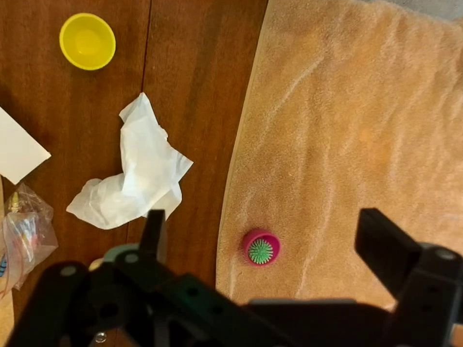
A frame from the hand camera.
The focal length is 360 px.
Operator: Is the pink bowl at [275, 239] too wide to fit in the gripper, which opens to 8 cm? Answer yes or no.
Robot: no
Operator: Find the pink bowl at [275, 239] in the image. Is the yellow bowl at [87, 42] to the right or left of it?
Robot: left
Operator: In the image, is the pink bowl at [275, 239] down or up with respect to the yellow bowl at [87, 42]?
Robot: down
